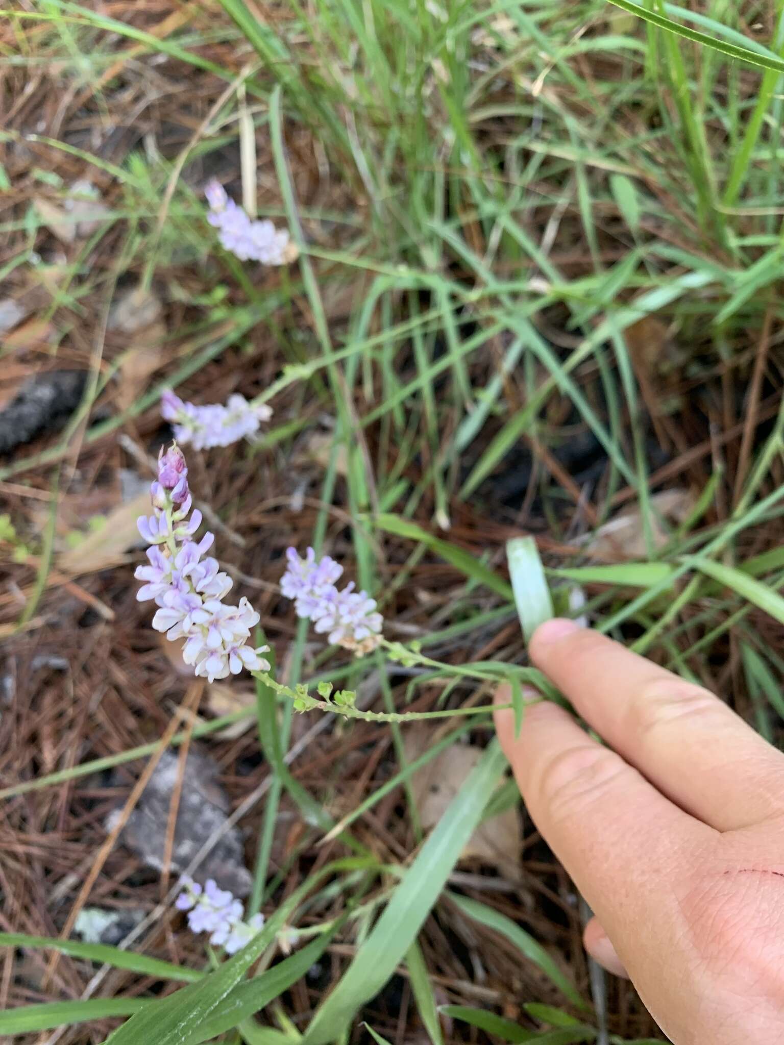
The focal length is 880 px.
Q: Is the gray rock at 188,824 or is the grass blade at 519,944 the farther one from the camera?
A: The gray rock.
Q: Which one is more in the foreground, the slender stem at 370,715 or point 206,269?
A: The slender stem at 370,715.
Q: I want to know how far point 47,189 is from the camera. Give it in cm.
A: 33.5 centimetres.
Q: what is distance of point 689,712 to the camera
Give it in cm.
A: 20.4 centimetres.
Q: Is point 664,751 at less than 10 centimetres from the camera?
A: Nope.
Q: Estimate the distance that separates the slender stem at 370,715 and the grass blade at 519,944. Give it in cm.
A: 10.9 centimetres.
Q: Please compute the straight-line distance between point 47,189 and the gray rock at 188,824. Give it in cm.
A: 23.9 centimetres.
